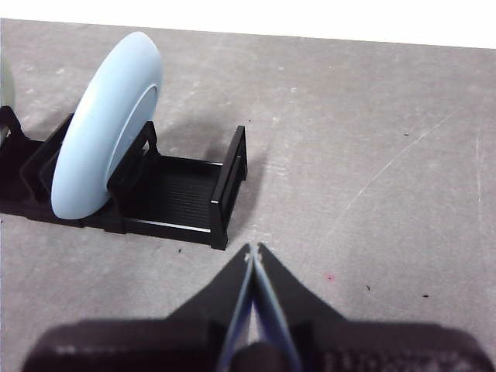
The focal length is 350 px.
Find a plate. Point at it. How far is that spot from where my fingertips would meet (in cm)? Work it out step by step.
Where the fingertips would meet: pixel (253, 252), depth ≈ 13.4 cm
Plate: pixel (118, 102), depth ≈ 28.1 cm
Forward = object depth - fingertip depth = 28.1 - 13.4 = 14.7 cm
Right of the fingertips ≈ -10.9 cm
Down from the fingertips ≈ -9.2 cm
Distance = √(forward² + right² + down²) = √(14.7² + (-10.9)² + (-9.2)²) = 20.5 cm
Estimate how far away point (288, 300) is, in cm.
8.8
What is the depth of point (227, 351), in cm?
7.7
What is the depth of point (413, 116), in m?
0.525
